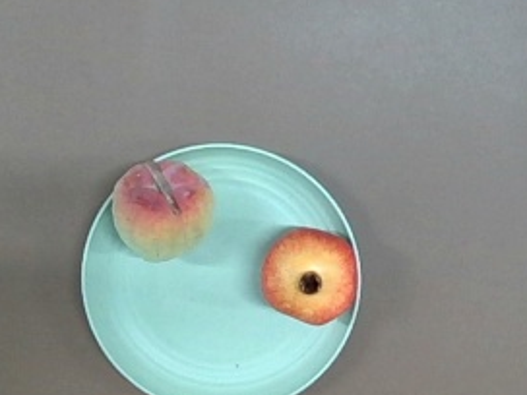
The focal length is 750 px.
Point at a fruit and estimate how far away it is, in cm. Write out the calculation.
Pixel: (312, 264)
Edges: (263, 264), (357, 287)
Span in the image = √((357 − 263)² + (287 − 264)²) = 97 px
True span ≈ 7.4 cm
Depth = focal length × true span / span in the image = 750 × 7.4 / 97 = 57.2 cm
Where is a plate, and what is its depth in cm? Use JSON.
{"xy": [186, 328], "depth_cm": 62.5}
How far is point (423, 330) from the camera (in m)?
0.641
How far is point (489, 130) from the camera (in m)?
0.616
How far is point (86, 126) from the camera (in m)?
0.604
